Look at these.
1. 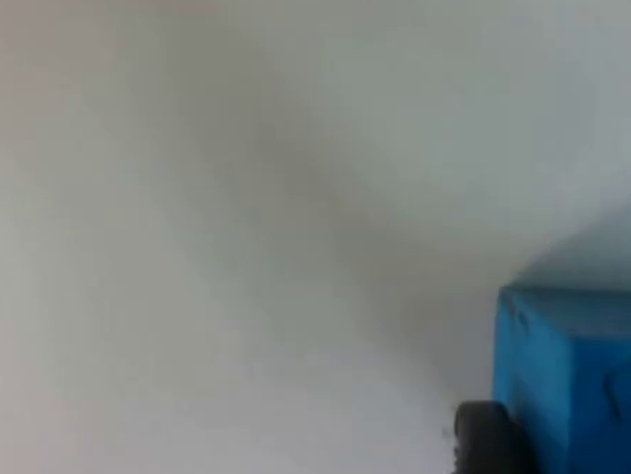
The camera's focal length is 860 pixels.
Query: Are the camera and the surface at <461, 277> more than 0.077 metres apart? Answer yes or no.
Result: Yes.
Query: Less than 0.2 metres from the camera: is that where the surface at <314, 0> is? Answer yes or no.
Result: Yes.
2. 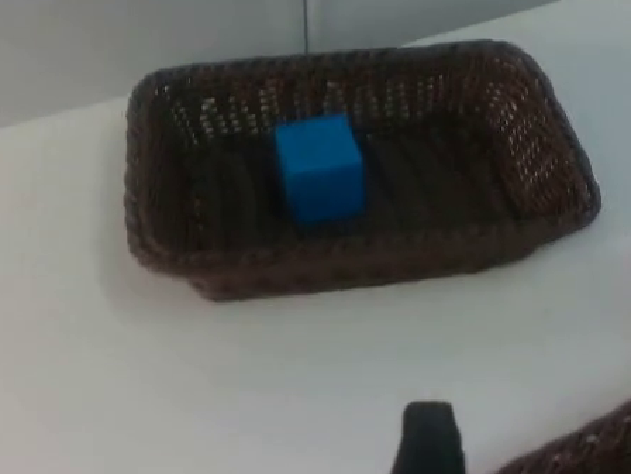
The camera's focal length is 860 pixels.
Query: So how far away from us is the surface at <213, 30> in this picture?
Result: 0.698 metres.
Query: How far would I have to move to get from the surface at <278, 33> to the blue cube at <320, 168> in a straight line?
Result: 0.217 metres.
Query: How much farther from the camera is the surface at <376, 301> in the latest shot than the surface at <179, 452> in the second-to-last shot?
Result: 0.423 metres.
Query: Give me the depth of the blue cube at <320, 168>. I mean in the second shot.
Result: 0.553 metres.
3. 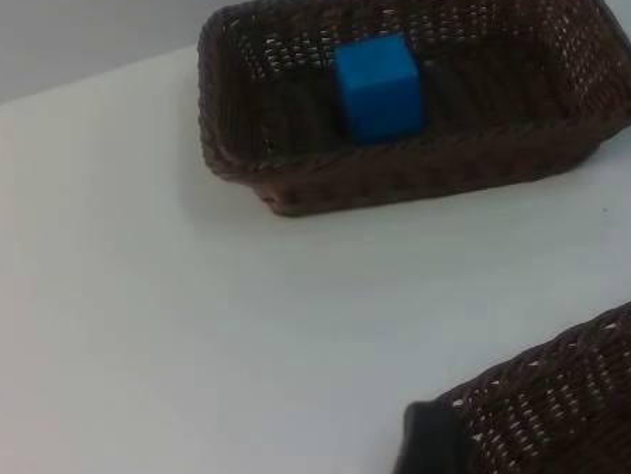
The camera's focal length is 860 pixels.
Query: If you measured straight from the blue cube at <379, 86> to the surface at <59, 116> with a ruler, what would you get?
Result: 0.279 metres.
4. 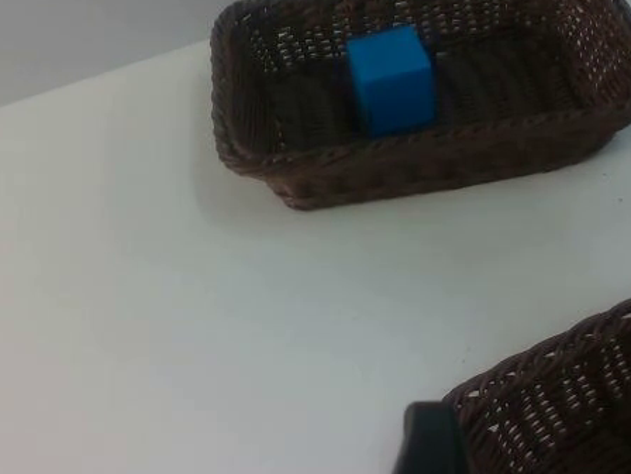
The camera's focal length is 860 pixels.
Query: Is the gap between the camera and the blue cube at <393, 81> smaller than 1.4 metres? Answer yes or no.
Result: Yes.
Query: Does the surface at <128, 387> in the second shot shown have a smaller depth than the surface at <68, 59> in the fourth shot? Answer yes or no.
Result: Yes.
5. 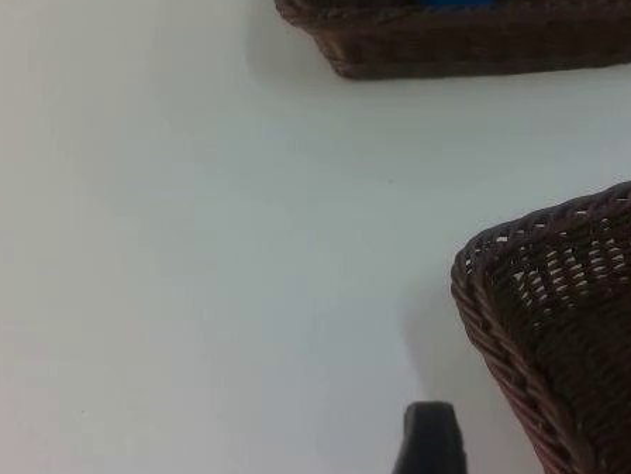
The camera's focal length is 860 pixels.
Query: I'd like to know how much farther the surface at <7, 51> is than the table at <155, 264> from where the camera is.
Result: 0.144 metres.
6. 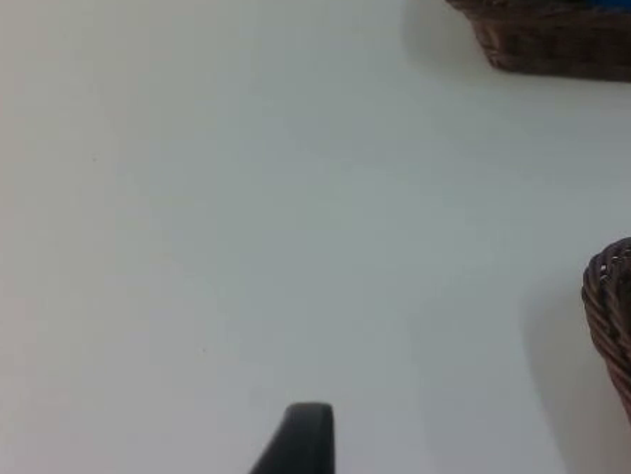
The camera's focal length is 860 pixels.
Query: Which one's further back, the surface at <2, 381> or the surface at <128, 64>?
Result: The surface at <128, 64>.
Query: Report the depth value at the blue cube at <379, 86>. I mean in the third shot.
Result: 0.581 metres.
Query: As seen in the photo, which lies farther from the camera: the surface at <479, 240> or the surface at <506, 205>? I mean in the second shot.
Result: The surface at <506, 205>.
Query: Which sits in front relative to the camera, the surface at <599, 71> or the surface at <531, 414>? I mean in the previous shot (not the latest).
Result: The surface at <531, 414>.
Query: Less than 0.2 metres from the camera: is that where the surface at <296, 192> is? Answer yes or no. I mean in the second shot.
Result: No.
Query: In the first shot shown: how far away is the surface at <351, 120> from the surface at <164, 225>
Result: 0.035 metres.
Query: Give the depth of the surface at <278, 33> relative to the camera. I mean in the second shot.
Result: 0.725 metres.
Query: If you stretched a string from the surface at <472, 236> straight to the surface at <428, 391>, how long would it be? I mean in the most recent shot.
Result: 0.108 metres.
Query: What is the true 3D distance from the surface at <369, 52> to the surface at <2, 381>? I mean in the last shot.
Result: 0.330 metres.
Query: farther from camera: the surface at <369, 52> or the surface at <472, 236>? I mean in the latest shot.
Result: The surface at <369, 52>.
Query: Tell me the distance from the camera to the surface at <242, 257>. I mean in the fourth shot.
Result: 0.583 metres.
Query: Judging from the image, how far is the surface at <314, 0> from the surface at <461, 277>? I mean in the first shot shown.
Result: 0.050 metres.
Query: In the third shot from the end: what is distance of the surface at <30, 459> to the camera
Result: 0.506 metres.
